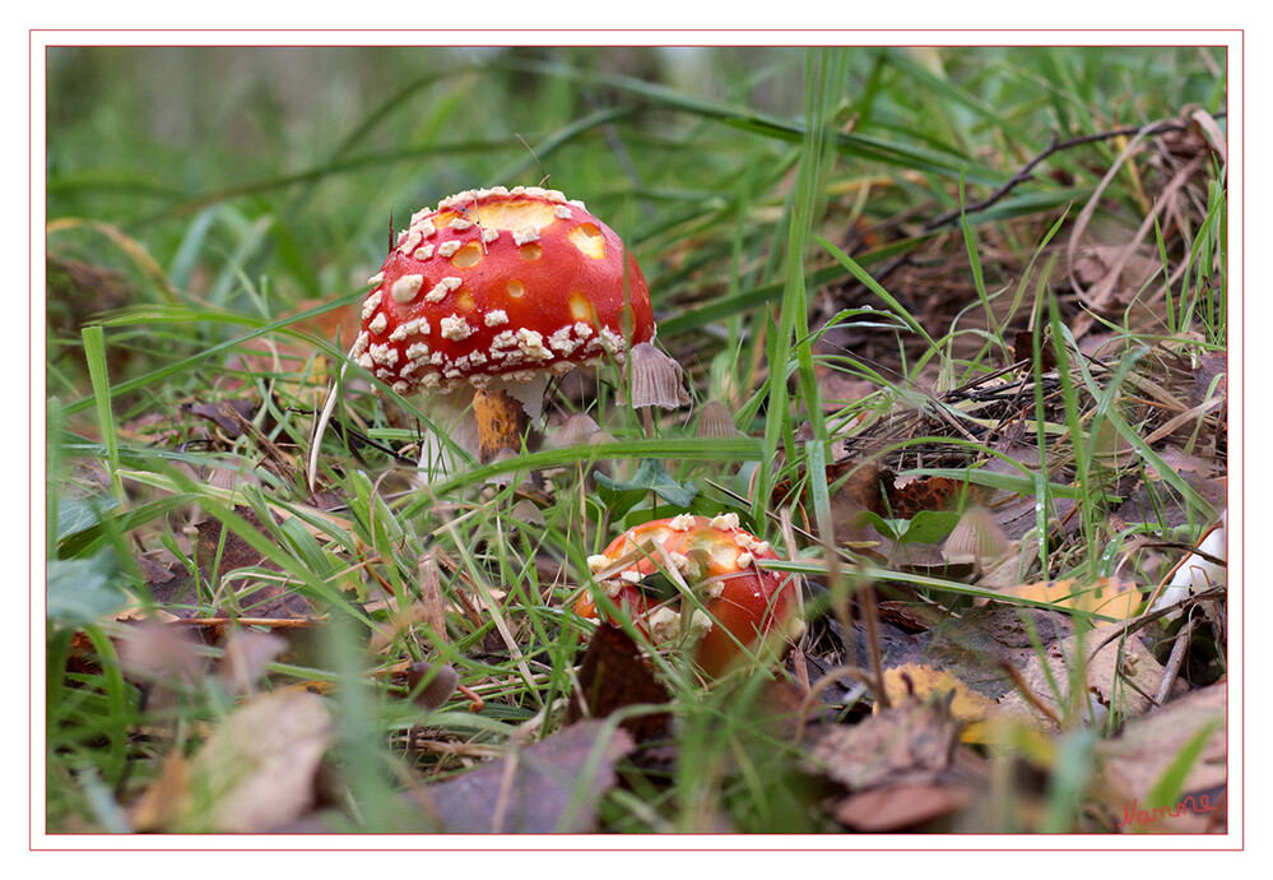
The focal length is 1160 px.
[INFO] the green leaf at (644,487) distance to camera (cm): 36.0
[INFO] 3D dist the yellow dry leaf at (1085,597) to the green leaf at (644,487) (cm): 13.0
